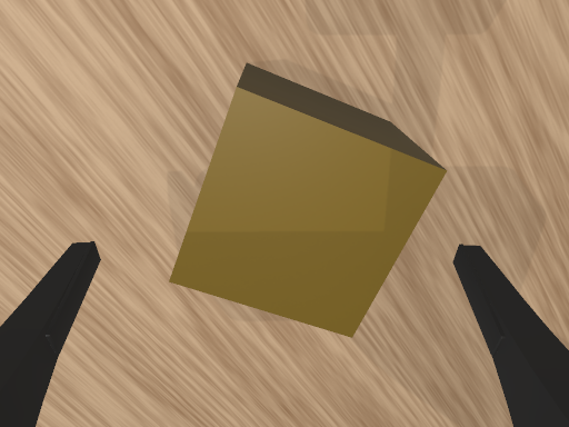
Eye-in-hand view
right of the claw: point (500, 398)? Yes
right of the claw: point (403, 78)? Yes
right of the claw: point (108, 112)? No
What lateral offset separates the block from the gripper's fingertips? Right 0.7 cm
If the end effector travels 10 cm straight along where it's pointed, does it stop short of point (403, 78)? No
